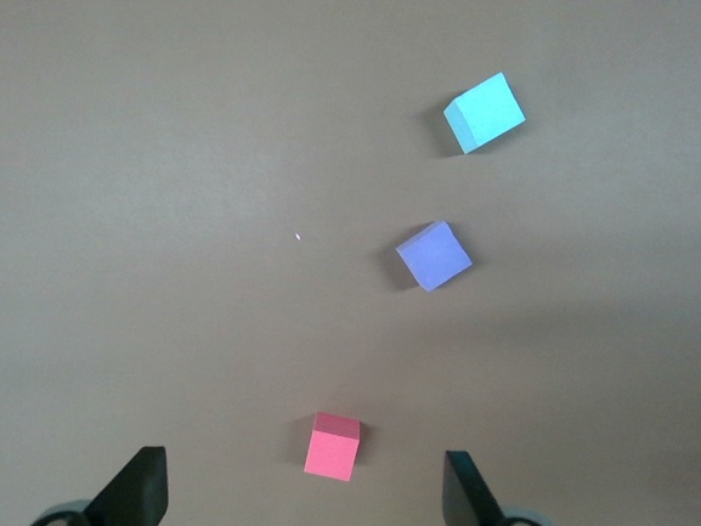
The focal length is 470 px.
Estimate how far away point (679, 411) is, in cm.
63.5
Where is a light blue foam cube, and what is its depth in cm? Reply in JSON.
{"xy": [484, 112], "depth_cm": 52.1}
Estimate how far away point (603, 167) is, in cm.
58.4
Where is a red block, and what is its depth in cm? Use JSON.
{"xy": [333, 448], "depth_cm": 60.5}
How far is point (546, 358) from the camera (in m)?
0.629
